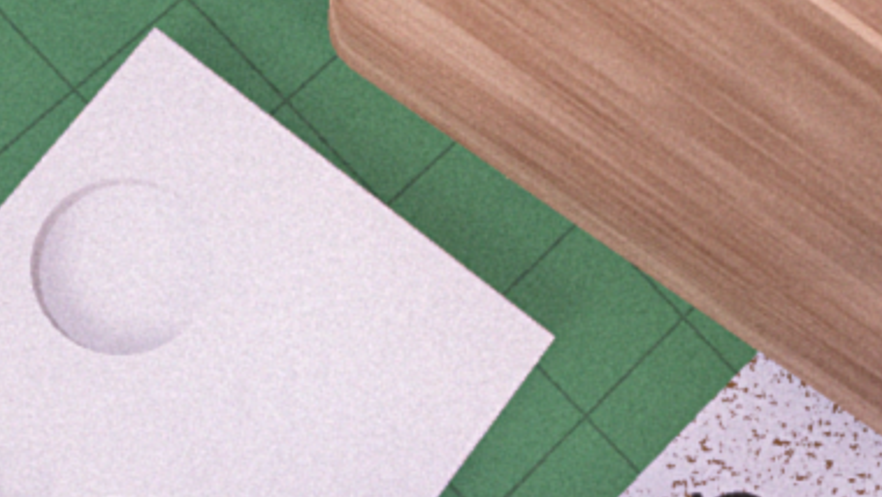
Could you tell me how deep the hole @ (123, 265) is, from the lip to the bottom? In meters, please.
0.006
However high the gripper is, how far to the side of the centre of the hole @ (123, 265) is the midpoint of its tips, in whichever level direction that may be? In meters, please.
0.071
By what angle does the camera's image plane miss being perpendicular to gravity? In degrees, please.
12
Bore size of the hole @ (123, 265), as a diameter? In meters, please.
0.038
